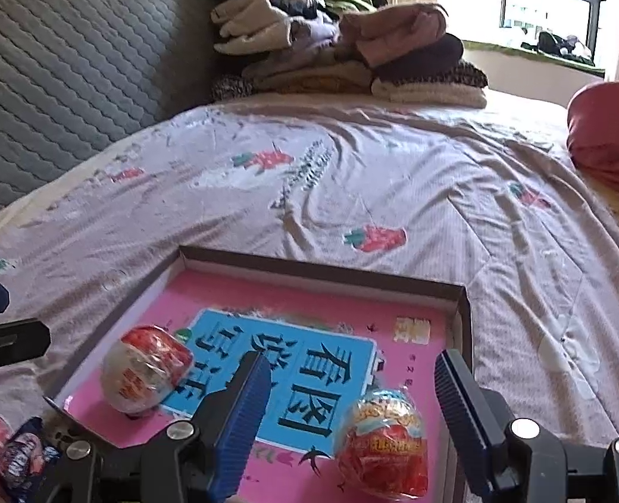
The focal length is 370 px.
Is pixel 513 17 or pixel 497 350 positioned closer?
pixel 497 350

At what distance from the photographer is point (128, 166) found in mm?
665

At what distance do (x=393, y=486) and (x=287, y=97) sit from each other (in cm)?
115.1

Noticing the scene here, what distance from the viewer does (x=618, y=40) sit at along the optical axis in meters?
1.586

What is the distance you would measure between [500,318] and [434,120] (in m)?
0.610

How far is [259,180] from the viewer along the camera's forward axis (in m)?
0.564

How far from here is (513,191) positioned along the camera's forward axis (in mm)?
487

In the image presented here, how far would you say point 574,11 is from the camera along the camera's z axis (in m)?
2.094

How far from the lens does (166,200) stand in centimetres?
52.9

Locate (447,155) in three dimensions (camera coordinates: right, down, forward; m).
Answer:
(0.246, -0.178, 0.615)

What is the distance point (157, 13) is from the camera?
960 mm

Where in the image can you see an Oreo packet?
(23, 461)

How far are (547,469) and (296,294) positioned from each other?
306 millimetres

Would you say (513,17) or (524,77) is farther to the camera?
(513,17)

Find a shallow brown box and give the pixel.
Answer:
(424, 413)

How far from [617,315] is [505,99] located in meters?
1.188

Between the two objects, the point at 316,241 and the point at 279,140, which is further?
the point at 279,140

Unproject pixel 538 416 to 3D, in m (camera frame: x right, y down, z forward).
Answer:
(0.167, 0.123, 0.211)

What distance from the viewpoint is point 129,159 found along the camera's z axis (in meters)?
0.699
